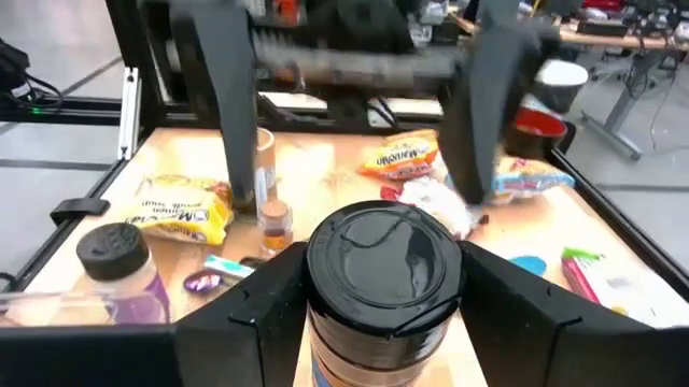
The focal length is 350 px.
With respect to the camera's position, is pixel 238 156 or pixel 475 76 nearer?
pixel 238 156

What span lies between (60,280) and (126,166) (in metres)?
0.219

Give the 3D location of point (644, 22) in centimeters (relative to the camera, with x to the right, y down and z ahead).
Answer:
(191.4, -111.1, 220.9)

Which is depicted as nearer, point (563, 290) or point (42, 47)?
point (563, 290)

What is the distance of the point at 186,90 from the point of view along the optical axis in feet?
0.504

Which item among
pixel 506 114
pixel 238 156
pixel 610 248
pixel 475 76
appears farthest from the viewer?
pixel 610 248

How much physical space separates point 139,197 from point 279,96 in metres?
0.409

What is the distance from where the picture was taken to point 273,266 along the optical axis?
0.085m

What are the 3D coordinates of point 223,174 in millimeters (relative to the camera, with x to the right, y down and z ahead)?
(-190, -31, 535)

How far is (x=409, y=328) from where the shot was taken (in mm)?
85

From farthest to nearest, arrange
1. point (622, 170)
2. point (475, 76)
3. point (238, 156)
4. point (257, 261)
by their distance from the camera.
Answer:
1. point (622, 170)
2. point (257, 261)
3. point (475, 76)
4. point (238, 156)

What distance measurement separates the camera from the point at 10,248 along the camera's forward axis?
1421mm

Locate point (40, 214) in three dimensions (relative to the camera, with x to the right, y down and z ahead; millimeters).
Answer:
(-1416, 91, 1588)

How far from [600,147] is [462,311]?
10.587 feet

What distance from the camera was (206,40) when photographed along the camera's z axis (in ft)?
0.429

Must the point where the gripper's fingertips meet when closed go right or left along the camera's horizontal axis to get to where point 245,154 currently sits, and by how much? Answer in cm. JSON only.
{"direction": "left", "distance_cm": 4.4}

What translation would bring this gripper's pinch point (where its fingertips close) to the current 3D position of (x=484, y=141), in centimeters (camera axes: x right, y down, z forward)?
(4.2, -3.9, 2.1)

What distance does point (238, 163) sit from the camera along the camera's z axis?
0.115 meters

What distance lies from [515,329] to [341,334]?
0.133ft

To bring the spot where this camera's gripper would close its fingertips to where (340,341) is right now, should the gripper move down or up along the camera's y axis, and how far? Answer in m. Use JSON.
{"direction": "down", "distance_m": 0.020}

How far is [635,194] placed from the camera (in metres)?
2.183

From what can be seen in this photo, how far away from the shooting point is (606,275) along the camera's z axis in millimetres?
378

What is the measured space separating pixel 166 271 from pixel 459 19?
223.2 centimetres

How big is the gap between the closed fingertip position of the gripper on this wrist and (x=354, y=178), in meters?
0.447

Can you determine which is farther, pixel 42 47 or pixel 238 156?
pixel 42 47

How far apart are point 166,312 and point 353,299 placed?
0.301m

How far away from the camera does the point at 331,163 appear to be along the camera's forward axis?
0.583m
